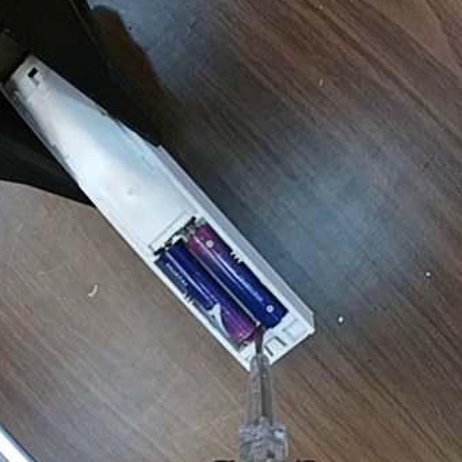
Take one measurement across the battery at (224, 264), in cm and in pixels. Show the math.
True size ≈ 4.3 cm
Edges: (192, 231), (279, 320)
Size in the image = sqrt((279 - 192)^2 + (320 - 231)^2) = 124 px
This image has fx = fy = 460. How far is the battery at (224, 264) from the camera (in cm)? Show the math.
Depth = focal length * true size / size in the image = 460 * 4.3 / 124 = 16.0 cm
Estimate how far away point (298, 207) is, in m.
0.186
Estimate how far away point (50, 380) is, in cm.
18.4
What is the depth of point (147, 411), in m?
0.186
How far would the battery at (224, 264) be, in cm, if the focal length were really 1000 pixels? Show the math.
Depth = focal length * true size / size in the image = 1000 * 4.3 / 124 = 34.7 cm
